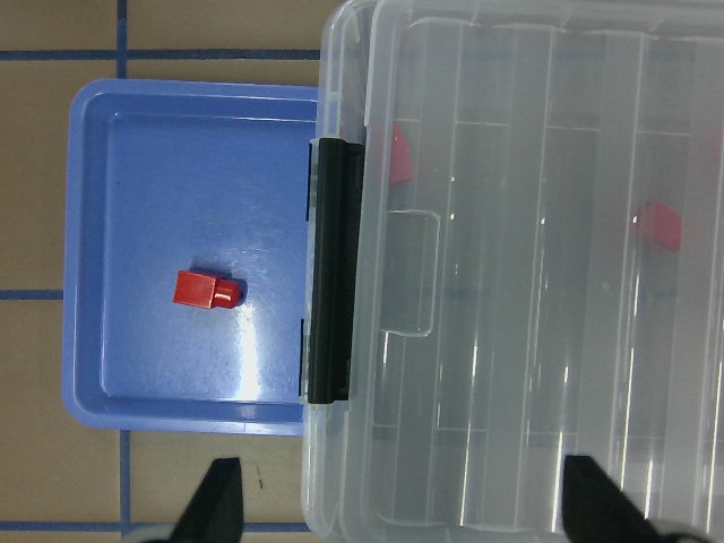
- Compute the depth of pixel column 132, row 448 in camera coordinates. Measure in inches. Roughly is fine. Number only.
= 21
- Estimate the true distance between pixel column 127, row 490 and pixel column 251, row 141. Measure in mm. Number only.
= 376
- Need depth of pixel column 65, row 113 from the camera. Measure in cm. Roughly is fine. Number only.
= 53
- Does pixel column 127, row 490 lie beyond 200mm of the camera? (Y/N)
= Y
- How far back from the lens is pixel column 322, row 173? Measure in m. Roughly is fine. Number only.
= 0.35
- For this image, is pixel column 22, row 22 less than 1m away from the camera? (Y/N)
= Y
